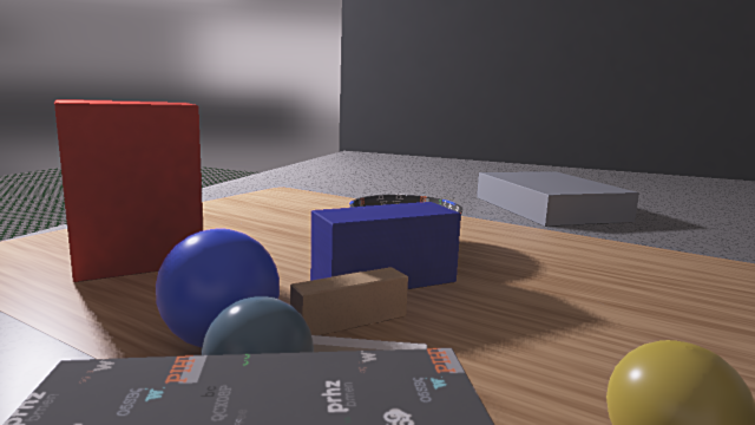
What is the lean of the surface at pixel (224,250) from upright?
56 degrees

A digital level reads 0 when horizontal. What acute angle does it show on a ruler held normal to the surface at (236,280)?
26 degrees

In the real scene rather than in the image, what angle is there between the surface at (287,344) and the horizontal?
62 degrees

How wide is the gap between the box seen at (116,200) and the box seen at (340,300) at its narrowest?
0.118 m

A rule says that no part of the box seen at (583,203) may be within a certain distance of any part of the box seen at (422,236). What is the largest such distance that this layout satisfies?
0.184 m

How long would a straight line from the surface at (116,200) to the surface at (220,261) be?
0.140 m

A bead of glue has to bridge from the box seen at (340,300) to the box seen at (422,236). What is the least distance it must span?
0.018 m

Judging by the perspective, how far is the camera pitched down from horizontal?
13 degrees

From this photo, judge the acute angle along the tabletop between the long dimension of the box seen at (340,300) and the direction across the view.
31 degrees

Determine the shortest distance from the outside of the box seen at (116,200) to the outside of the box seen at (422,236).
0.080 m

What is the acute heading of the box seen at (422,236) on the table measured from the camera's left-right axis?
26 degrees

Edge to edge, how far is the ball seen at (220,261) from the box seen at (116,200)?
0.089 m

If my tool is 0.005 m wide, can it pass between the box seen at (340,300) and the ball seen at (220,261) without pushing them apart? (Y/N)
Y

